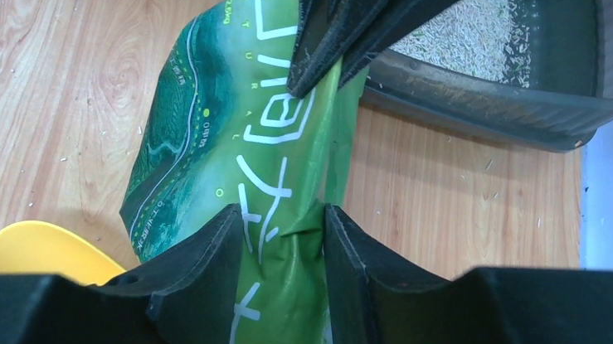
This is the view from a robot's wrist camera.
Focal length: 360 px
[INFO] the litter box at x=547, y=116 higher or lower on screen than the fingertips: Higher.
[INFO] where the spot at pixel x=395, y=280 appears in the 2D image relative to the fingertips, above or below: Below.
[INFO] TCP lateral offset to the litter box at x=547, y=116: Right 23.8 cm.
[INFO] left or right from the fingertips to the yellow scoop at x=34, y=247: Left.
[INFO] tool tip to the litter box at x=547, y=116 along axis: 15.5 cm.
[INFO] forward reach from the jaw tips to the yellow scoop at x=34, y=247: 2.5 cm.
